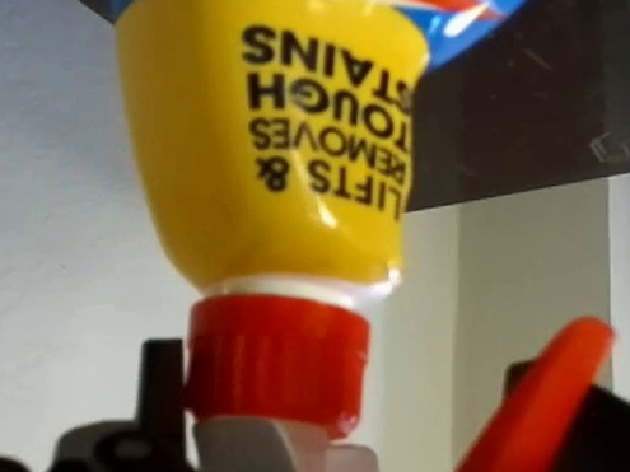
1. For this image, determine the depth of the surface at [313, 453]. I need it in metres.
The camera is 0.149 metres from the surface at [313, 453].
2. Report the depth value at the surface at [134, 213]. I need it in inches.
It's 32.1 inches away.
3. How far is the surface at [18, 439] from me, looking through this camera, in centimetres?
Roughly 67.2 centimetres from the viewpoint.
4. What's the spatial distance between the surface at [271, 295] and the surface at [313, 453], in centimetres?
It comes to 2.7 centimetres.
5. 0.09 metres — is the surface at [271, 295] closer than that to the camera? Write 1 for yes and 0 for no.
0
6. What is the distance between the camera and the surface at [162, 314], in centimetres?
83.3 centimetres.
